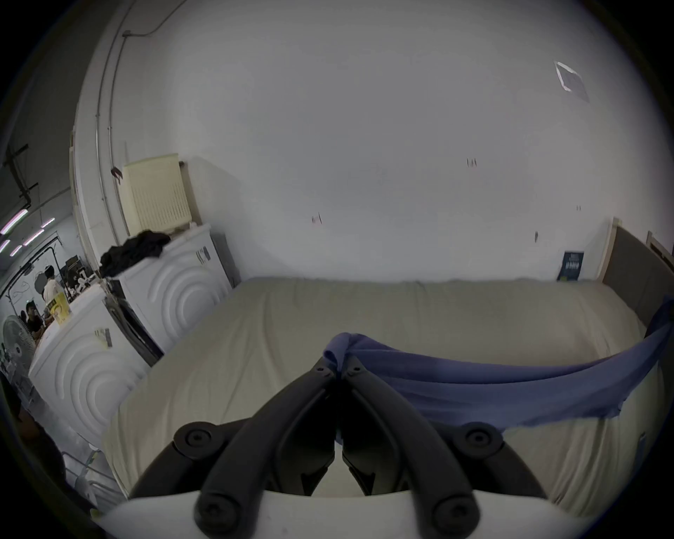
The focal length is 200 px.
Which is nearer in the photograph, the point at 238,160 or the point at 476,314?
the point at 476,314

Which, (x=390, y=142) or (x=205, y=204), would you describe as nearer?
(x=390, y=142)

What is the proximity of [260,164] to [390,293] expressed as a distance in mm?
796

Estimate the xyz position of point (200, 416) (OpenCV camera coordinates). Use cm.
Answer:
(-34.3, 36.8, 33.1)

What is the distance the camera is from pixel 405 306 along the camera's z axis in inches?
22.33

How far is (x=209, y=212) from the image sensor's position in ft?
3.43

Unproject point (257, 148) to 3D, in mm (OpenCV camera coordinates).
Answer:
(-366, -560, 756)

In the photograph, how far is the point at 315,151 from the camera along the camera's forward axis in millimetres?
709

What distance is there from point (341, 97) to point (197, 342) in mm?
1044

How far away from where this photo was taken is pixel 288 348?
0.51 m

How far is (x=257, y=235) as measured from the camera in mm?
1024

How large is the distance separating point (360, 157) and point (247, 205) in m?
0.62

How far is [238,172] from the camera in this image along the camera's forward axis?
2.782 ft

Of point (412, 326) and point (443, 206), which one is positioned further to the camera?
point (443, 206)

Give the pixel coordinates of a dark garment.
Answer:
[136,250]

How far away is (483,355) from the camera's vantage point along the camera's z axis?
1.175 feet

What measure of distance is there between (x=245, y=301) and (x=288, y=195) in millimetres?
497

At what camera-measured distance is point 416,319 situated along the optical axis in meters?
0.51
